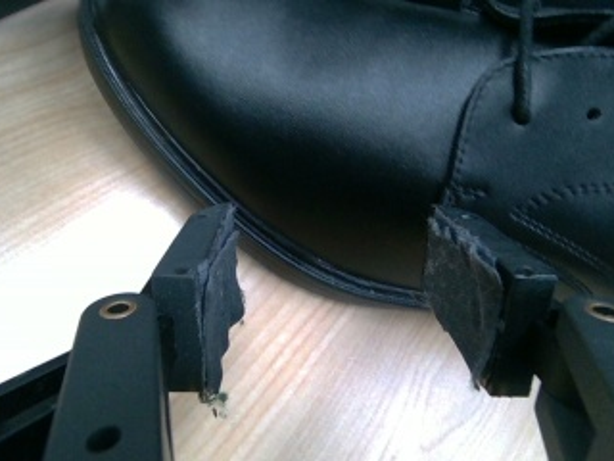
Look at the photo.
Compared with the point at (444, 47), is the point at (288, 406) farther from the camera?
Yes.
Which object lies further away from the lens, the point at (227, 83) or the point at (296, 425)?
point at (296, 425)
which of the point at (164, 193) and the point at (231, 244) does the camera see from farther away
point at (164, 193)
How far is the point at (430, 116) from me, looking through this camera, in cm?
11.1
